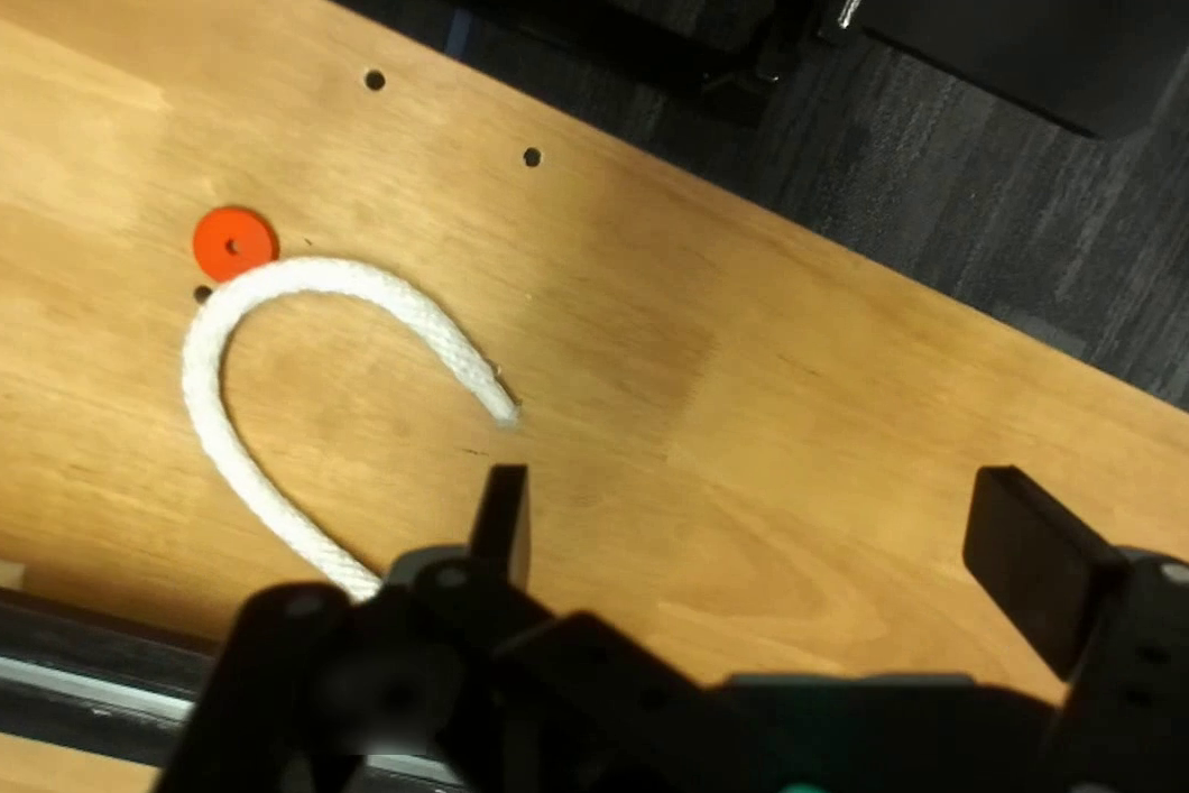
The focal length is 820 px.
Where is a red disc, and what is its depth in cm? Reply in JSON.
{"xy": [236, 245], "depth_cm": 39.7}
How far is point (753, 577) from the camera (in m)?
0.469
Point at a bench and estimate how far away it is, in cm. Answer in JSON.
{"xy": [832, 448], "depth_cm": 45.3}
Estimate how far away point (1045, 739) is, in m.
0.077
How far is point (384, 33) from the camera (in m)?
0.379
